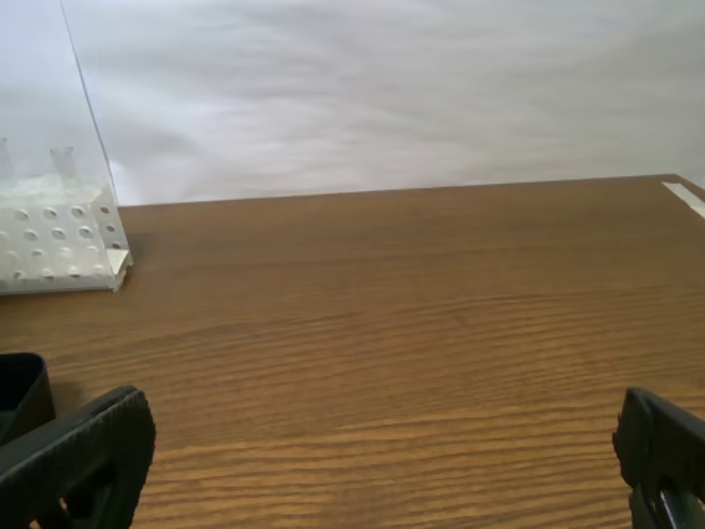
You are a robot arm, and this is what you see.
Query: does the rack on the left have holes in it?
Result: yes, it does
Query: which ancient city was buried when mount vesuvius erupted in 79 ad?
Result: pompeii was buried by that eruption, along with nearby herculaneum.
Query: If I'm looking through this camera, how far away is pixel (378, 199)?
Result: ~61.9 centimetres
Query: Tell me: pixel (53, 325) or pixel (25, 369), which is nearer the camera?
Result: Pixel (25, 369)
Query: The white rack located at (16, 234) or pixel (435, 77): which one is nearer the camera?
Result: The white rack located at (16, 234)
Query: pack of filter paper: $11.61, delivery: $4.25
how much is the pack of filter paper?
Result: it's $11.61
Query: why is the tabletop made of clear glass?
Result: it isn't glass, the tabletop has a wood grain look.
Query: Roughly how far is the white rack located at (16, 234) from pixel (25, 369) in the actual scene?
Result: ~16.1 centimetres
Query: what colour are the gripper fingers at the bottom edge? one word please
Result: black
